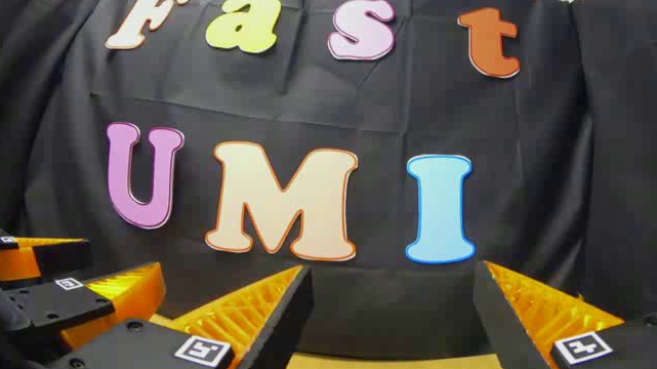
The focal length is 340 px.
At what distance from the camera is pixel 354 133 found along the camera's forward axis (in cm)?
73.2

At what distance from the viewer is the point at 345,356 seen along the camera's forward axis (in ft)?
2.291

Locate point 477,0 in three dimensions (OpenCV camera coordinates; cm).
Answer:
(39.9, -57.2, 71.6)

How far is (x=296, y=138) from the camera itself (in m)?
0.732

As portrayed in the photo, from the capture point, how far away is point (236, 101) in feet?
2.396

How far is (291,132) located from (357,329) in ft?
1.740

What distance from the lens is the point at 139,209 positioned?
2.369 feet

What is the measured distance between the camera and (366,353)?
0.705 metres

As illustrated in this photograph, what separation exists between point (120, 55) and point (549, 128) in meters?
1.097

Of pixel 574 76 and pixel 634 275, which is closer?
pixel 634 275

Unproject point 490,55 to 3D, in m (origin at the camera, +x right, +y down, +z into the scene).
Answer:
(0.398, -0.356, 0.693)

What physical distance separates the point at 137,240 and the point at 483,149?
2.856 feet

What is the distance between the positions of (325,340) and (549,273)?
56.7 centimetres

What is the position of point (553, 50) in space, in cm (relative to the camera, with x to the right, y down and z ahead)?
(61.7, -40.1, 68.8)

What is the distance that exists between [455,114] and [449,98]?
0.044 m

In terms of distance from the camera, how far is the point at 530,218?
2.191ft

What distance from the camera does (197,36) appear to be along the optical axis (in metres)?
0.700

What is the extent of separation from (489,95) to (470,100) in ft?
0.179

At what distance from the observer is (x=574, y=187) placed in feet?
2.127
